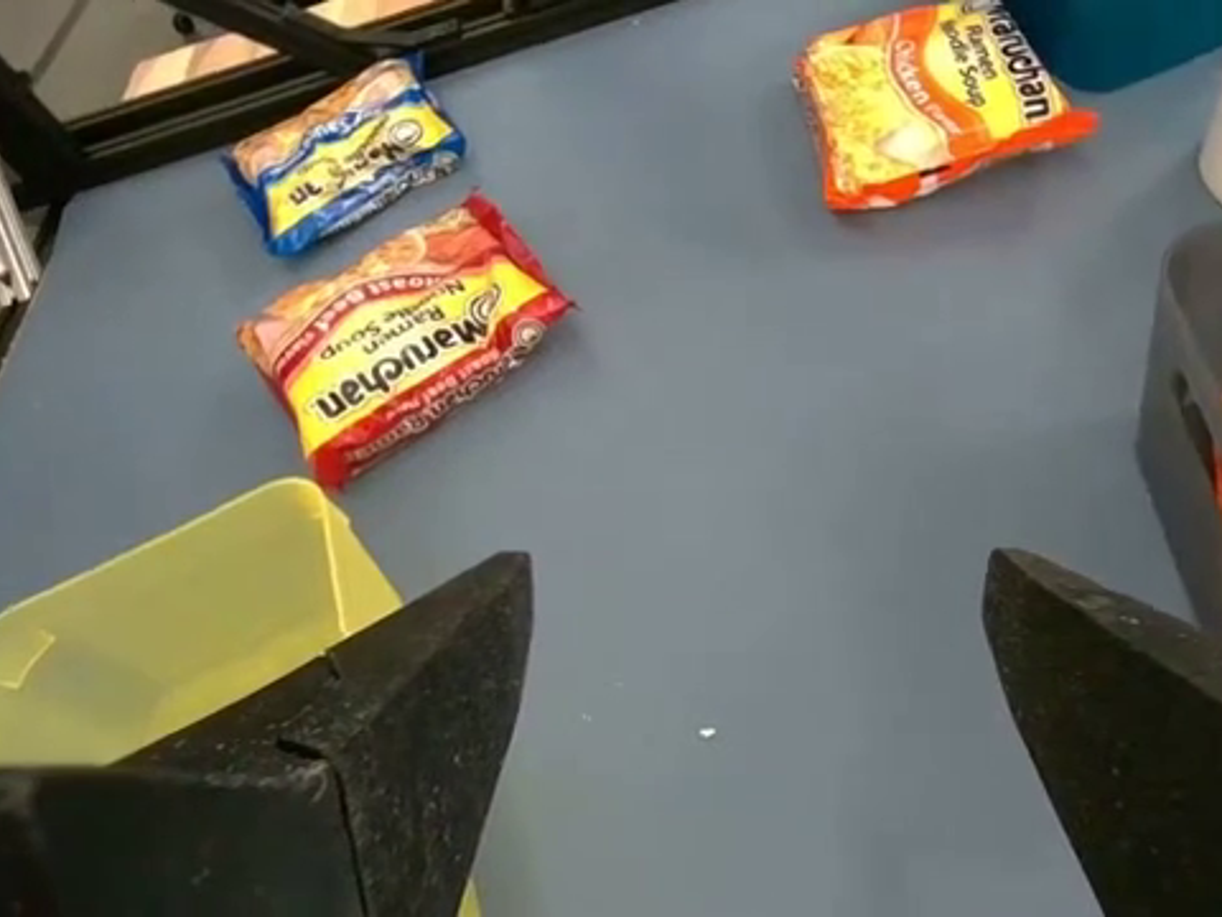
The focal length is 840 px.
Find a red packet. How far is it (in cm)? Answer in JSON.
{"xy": [400, 340], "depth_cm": 35.3}
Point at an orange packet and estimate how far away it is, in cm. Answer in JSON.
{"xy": [943, 103], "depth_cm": 38.5}
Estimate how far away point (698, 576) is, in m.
0.301
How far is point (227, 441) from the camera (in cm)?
39.5
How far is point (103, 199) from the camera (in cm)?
56.1
